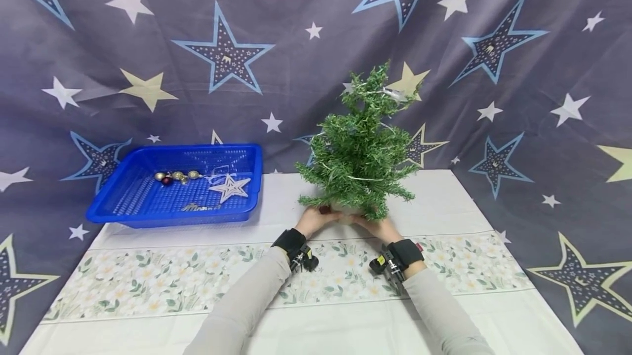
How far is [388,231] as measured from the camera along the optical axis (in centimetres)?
52.7

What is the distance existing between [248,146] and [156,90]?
250 mm

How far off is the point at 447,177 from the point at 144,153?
0.915m

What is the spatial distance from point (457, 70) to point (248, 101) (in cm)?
49.1

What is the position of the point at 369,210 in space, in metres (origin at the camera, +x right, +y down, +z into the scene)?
(0.092, 0.079, 0.518)

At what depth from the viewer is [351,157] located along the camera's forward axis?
0.499 meters

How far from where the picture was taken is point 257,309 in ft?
1.359

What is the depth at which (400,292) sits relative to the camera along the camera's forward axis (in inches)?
20.51

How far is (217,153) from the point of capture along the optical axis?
2.337 ft

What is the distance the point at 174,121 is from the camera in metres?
0.646

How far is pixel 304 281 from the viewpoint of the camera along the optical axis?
526 millimetres

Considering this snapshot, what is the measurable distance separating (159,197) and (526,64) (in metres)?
0.989

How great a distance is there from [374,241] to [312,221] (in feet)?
0.573

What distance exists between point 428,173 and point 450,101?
28.1 centimetres

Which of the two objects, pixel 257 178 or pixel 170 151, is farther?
pixel 170 151

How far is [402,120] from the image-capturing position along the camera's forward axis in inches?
24.36

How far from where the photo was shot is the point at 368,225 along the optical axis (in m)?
0.562

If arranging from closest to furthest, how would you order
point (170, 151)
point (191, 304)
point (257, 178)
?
1. point (191, 304)
2. point (257, 178)
3. point (170, 151)

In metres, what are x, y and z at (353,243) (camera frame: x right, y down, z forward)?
(0.065, 0.182, 0.603)

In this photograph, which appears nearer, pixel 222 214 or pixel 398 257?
pixel 398 257

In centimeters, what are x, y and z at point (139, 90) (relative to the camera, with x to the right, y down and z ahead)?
(-41.7, -21.7, 53.8)

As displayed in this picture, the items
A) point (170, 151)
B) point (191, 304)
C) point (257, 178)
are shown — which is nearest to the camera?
point (191, 304)

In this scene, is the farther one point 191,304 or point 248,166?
point 248,166
